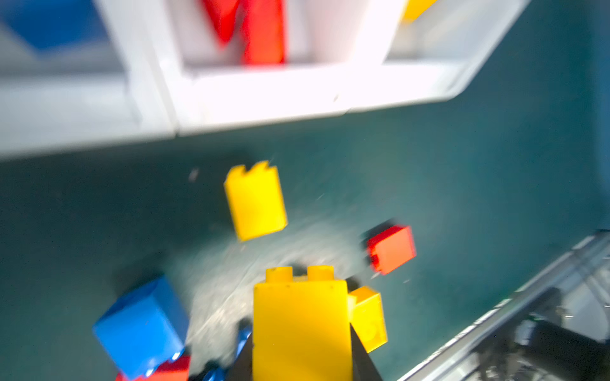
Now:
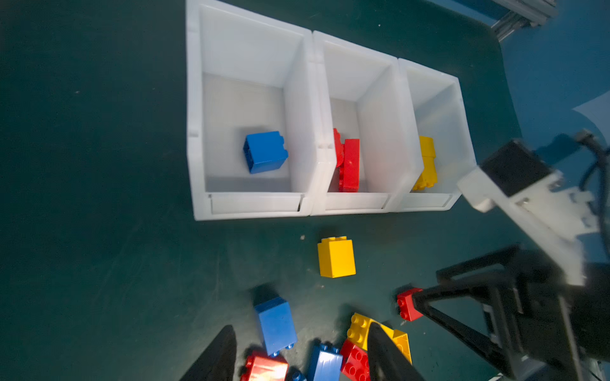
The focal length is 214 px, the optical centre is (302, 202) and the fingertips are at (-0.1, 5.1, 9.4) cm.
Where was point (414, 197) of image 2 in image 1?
[395, 74]
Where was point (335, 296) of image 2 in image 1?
[266, 257]
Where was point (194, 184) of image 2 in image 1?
out of view
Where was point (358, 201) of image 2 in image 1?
[278, 89]
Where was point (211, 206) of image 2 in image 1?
out of view
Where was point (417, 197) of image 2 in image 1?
[400, 72]
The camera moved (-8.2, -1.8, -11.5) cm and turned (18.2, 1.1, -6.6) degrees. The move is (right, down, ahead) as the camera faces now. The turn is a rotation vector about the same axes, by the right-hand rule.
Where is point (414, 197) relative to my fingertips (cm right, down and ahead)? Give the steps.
Same point in image 1: (395, 74)
Lens distortion: small, but non-square pixels can throw off triangulation
Depth by eye ≈ 29.1 cm
Right of the camera ≈ 15.4 cm
Down from the camera ≈ -0.6 cm
Offset = (right, down, depth) - fingertips = (15.4, -0.6, 29.1) - (-0.1, 5.1, 9.4) = (15.5, -5.7, 19.7) cm
Between the fingers? no
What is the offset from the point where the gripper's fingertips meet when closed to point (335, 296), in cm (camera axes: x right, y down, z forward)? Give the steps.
Same point in image 1: (266, 257)
Lens distortion: small
Without the rotation = (266, 257) rotated by (-18.2, -1.1, 6.6) degrees = (245, 333)
Shift in x = 245 - 335 = -90 px
Pixels from centre = 245 - 302 = -57 px
Depth = (focal length · move right - pixels from centre · move ahead) / shift = (214 · (-8.2) - (-57) · (-11.5)) / (-90) = (-1754.8 - 655.5) / (-90) = -2410.3 / (-90) = 26.8 cm
Right of the camera ≈ 4.2 cm
Down from the camera ≈ 10.9 cm
Offset = (right, down, depth) - fingertips = (4.2, 10.9, 26.8) - (-0.1, 5.1, 9.4) = (4.3, 5.8, 17.4) cm
Between the fingers? no
